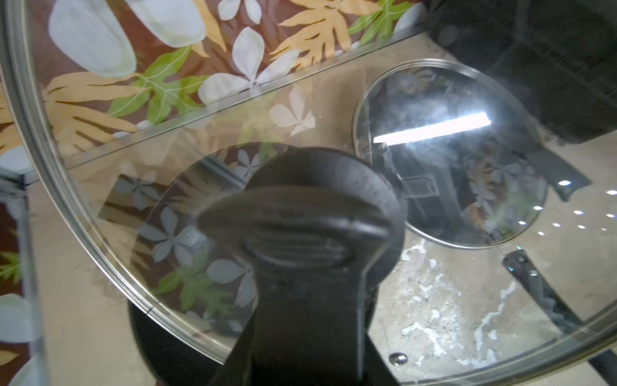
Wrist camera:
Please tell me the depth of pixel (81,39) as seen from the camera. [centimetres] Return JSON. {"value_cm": 28.7}
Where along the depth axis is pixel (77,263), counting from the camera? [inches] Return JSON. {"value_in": 13.3}
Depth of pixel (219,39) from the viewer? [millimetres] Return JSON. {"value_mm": 371}
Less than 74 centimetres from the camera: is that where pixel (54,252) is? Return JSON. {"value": true}
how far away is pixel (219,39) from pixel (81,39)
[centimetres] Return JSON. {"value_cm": 18.1}
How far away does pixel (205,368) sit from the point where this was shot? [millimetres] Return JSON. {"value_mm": 249}
